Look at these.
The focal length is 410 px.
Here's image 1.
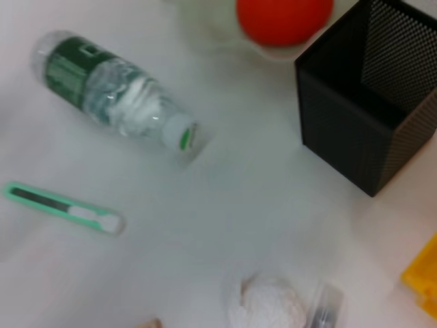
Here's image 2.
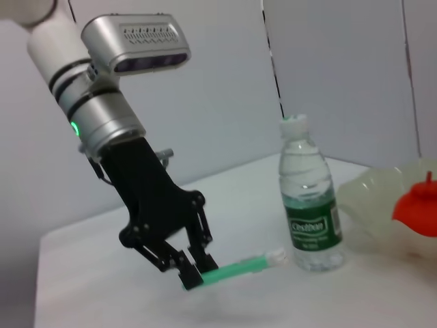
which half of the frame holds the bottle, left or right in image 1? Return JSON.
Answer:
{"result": "left"}
